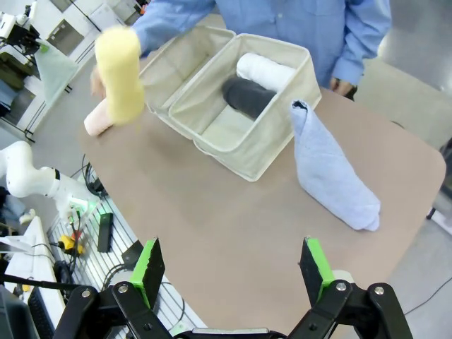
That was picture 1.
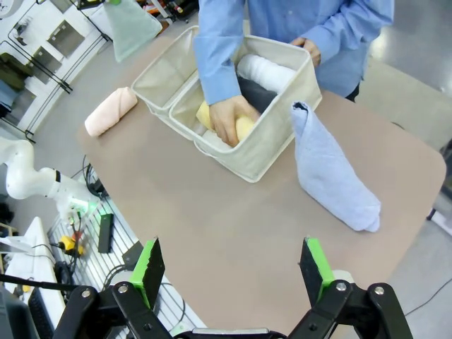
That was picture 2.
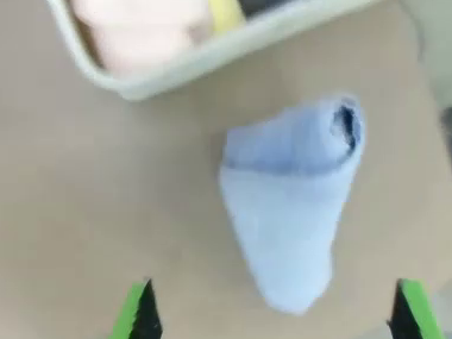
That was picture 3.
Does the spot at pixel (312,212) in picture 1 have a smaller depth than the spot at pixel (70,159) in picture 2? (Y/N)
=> Y
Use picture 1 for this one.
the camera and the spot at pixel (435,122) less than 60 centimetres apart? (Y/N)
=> N
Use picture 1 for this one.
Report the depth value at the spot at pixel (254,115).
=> approximately 56.1 centimetres
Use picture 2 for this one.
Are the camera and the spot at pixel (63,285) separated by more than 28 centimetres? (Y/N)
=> Y
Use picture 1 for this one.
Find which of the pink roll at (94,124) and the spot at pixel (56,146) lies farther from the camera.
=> the spot at pixel (56,146)
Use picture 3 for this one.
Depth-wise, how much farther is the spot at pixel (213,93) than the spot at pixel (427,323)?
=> approximately 30.1 centimetres
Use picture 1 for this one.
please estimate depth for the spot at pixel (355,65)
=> approximately 58.3 centimetres
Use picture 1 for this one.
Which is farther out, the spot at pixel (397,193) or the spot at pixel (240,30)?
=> the spot at pixel (240,30)
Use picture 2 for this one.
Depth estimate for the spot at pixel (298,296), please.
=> approximately 43.4 centimetres
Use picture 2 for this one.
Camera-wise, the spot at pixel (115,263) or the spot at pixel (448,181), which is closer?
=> the spot at pixel (115,263)
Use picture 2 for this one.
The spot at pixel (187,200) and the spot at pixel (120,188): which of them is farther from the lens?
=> the spot at pixel (120,188)
